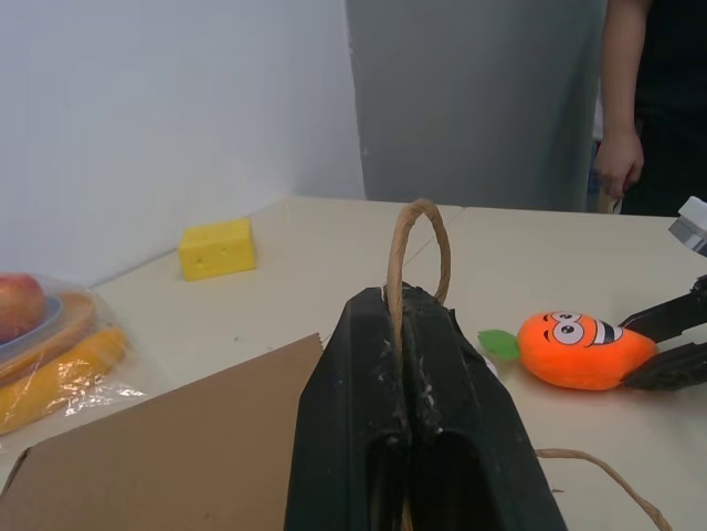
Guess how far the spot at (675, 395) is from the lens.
30.6 centimetres
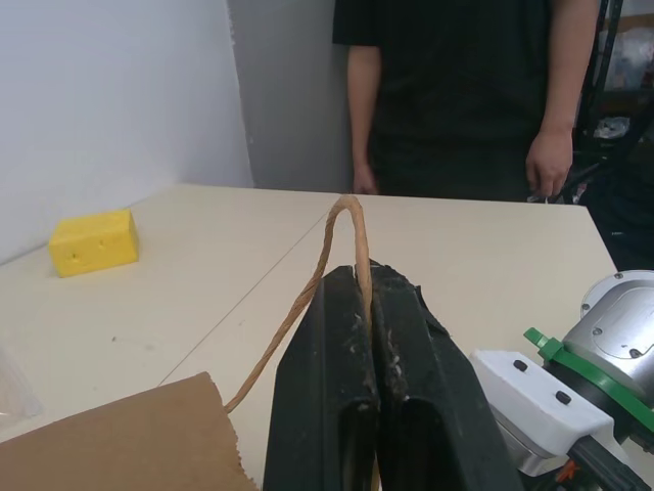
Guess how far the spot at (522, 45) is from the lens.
70.4 centimetres
